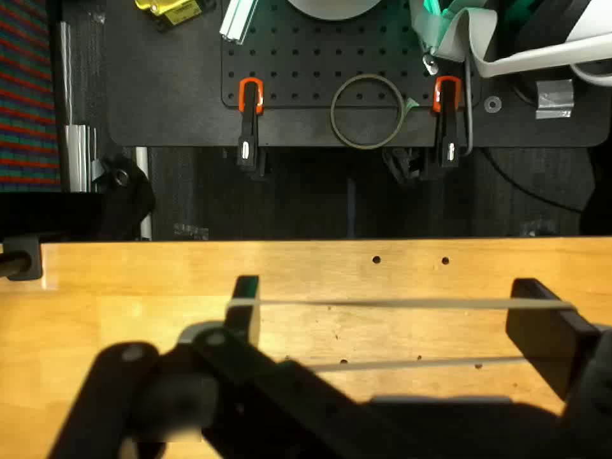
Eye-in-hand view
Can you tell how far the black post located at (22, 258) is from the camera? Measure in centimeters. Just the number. 57.3
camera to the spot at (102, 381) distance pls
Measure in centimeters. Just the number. 9.8
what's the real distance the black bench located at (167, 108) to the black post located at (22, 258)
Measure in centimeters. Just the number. 25.9
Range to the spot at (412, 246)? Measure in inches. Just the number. 21.8
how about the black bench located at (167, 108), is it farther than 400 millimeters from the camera yes
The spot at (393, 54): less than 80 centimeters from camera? yes
